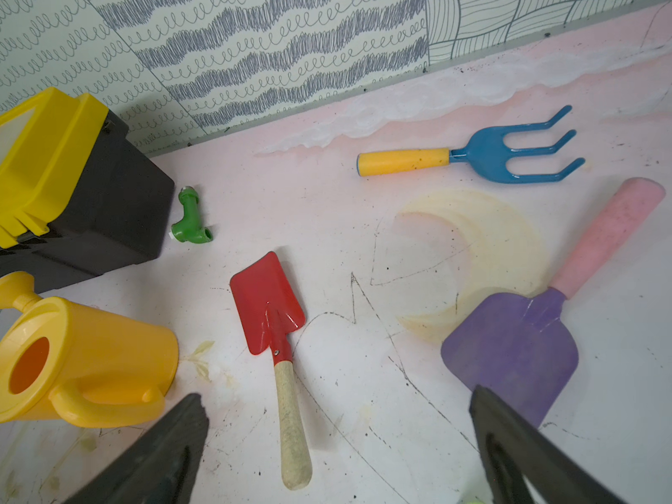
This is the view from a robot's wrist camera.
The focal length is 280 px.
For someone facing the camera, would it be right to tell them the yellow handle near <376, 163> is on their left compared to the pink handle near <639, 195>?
no
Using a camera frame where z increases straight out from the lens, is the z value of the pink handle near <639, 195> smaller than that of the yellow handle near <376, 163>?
yes
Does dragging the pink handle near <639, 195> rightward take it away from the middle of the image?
yes
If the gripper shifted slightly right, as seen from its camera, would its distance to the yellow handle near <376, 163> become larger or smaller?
smaller
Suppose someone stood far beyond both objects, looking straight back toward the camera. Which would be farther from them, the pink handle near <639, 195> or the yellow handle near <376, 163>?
the pink handle
